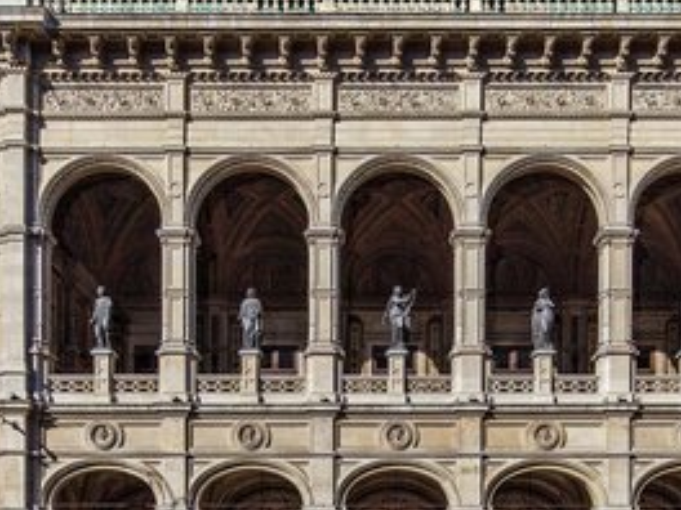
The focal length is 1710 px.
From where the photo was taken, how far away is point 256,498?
48.4 m

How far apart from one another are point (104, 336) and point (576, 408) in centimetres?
1205

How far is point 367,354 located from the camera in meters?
52.5

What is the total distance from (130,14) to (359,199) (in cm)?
1067

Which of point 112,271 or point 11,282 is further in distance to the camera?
point 112,271

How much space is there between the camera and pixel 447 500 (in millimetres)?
43982

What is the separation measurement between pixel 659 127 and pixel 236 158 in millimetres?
10806

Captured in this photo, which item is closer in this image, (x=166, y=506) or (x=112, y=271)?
(x=166, y=506)

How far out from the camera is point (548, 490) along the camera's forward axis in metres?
48.5

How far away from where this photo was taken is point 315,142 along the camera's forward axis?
43409 millimetres

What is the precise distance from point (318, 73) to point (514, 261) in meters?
12.9

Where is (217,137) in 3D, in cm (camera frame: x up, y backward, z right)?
(300, -4371, -312)

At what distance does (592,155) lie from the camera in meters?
43.2

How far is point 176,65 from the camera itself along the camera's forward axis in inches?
1714

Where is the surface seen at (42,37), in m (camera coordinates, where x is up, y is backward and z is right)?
(5.47, -43.03, -7.47)

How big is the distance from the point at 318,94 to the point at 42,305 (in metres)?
8.80

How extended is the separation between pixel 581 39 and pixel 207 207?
13.5m

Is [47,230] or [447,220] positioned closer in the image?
[47,230]

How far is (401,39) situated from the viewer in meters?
43.0

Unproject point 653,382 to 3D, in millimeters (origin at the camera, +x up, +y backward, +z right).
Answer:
(-3302, -44003, 8107)

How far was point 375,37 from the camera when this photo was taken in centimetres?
4294
